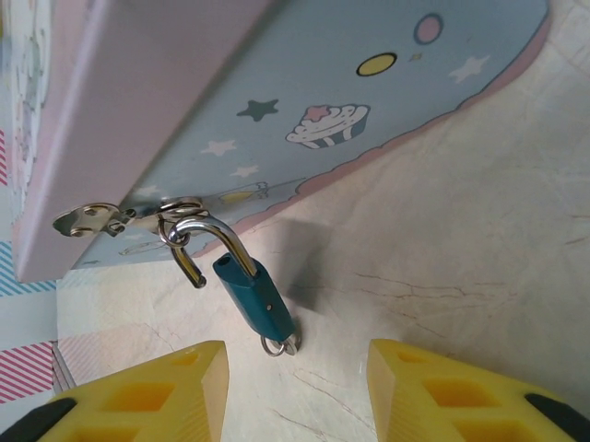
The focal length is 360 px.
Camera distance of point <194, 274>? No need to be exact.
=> I'd estimate 11 cm.
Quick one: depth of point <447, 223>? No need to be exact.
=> Roughly 8 cm.
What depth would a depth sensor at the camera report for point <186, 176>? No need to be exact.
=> I'd estimate 9 cm.
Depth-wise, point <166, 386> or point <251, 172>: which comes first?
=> Point <166, 386> is closest.
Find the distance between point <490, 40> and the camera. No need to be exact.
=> The depth is 6 cm.
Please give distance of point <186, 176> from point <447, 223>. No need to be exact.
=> roughly 6 cm
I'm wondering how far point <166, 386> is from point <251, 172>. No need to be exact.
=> The distance is about 5 cm.
